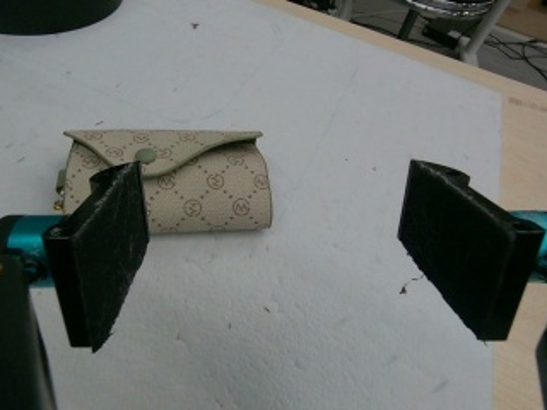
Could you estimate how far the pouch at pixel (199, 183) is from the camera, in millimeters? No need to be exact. 183 mm.
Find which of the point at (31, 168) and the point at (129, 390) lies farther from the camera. The point at (31, 168).
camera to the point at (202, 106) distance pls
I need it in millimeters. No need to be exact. 257 mm.
